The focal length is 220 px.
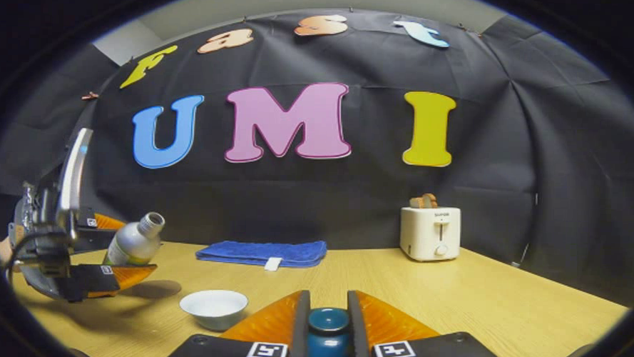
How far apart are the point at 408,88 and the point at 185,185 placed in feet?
2.650

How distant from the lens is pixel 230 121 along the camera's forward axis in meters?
0.612

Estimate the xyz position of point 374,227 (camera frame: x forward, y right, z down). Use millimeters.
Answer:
(633, 178, 166)

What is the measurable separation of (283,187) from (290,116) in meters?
0.240

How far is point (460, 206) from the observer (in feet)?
1.859

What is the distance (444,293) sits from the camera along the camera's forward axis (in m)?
0.254

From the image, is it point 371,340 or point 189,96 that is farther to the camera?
point 189,96

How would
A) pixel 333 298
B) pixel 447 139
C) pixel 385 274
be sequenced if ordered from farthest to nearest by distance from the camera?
pixel 447 139, pixel 385 274, pixel 333 298

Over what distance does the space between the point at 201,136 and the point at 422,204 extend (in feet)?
2.330

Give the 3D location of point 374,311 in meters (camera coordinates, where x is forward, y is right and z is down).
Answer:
(0.095, 0.032, 0.082)

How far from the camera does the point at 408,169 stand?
61.1 centimetres

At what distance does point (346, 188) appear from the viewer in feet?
2.055

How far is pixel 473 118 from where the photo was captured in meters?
0.560

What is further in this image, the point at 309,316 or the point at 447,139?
the point at 447,139

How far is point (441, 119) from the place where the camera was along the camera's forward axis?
57.9 cm

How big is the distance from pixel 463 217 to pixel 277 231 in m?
0.603

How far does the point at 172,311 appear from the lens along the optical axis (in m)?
0.191

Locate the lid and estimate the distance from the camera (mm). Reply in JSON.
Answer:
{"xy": [329, 335], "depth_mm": 82}

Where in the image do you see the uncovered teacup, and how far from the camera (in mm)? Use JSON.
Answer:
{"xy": [215, 308], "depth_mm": 205}
